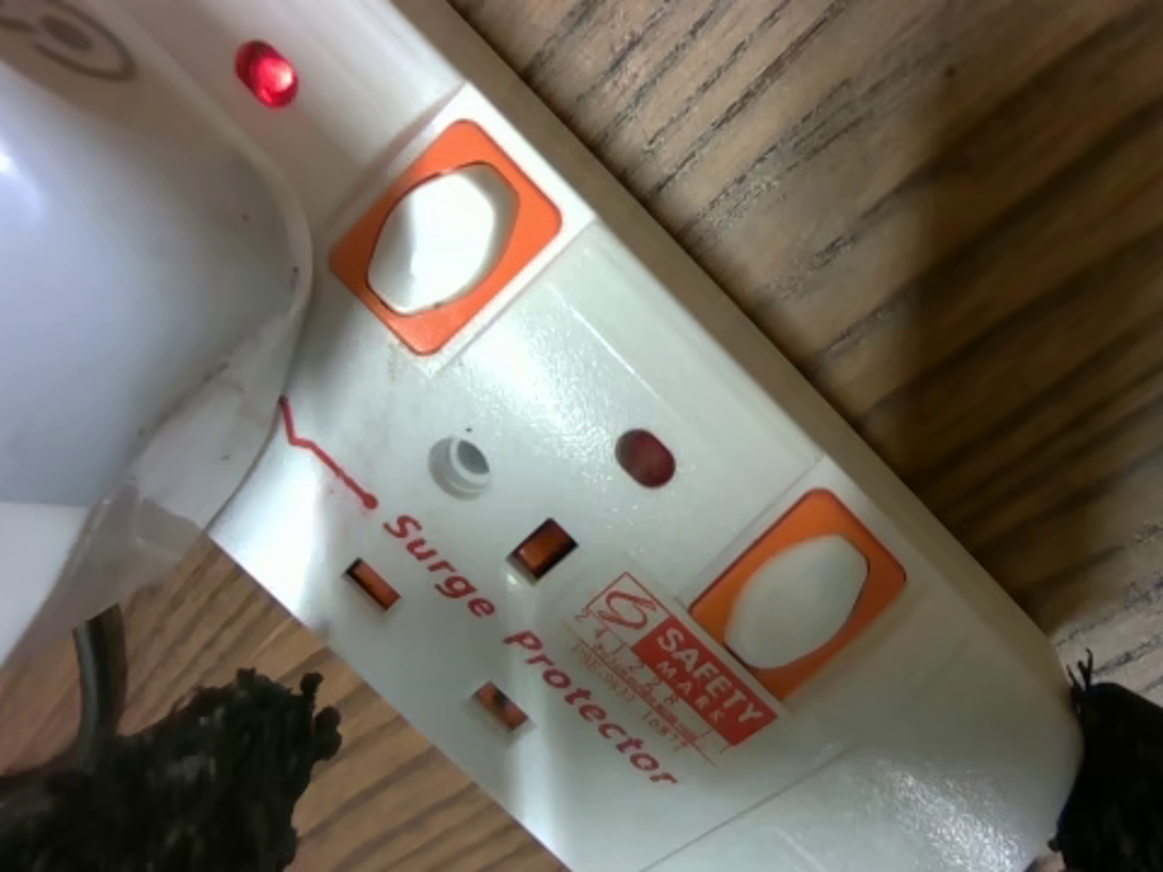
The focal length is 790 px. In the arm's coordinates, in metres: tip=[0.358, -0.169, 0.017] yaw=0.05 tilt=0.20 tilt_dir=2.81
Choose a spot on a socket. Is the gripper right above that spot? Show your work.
Socket: at (652, 558)
Spot straight below the gripper: (689, 721)
Error right in the picture ≈ -0.004 m
Error up in the picture ≈ 0.022 m
Picture right, in the arm's axes = (cos(yaw), sin(yaw)) = (cos(0.05), sin(0.05)) = (0.999, 0.050)
Picture up, in the arm's axes = (-sin(yaw), cos(yaw)) = (-0.050, 0.999)
Move = error right * picture right + error up * picture up = -0.004 * (0.999, 0.050) + 0.022 * (-0.050, 0.999) = (-0.005, 0.022) m
New position = tip + move = (0.358, -0.169) + (-0.005, 0.022) = (0.353, -0.147) m
Distance to move = sqrt((-0.005)^2 + 0.022^2) = 0.023 m
Lined up (within 0.02 m)? 0.023 >= 0.02, so no
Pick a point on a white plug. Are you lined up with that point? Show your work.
White plug: at (69, 364)
Spot straight below the gripper: (689, 721)
Error right in the picture ≈ -0.042 m
Error up in the picture ≈ 0.050 m
Picture right, in the arm's axes = (cos(yaw), sin(yaw)) = (cos(0.05), sin(0.05)) = (0.999, 0.050)
Picture up, in the arm's axes = (-sin(yaw), cos(yaw)) = (-0.050, 0.999)
Move = error right * picture right + error up * picture up = -0.042 * (0.999, 0.050) + 0.050 * (-0.050, 0.999) = (-0.044, 0.048) m
New position = tip + move = (0.358, -0.169) + (-0.044, 0.048) = (0.314, -0.121) m
Distance to move = sqrt((-0.044)^2 + 0.048^2) = 0.065 m
Lined up (within 0.02 m)? 0.065 >= 0.02, so no
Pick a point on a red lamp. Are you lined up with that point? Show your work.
Red lamp: at (270, 76)
Spot straight below the gripper: (689, 721)
Error right in the picture ≈ -0.044 m
Error up in the picture ≈ 0.072 m
Picture right, in the arm's axes = (cos(yaw), sin(yaw)) = (cos(0.05), sin(0.05)) = (0.999, 0.050)
Picture up, in the arm's axes = (-sin(yaw), cos(yaw)) = (-0.050, 0.999)
Move = error right * picture right + error up * picture up = -0.044 * (0.999, 0.050) + 0.072 * (-0.050, 0.999) = (-0.048, 0.070) m
New position = tip + move = (0.358, -0.169) + (-0.048, 0.070) = (0.310, -0.099) m
Distance to move = sqrt((-0.048)^2 + 0.070^2) = 0.085 m
Lined up (within 0.02 m)? 0.085 >= 0.02, so no
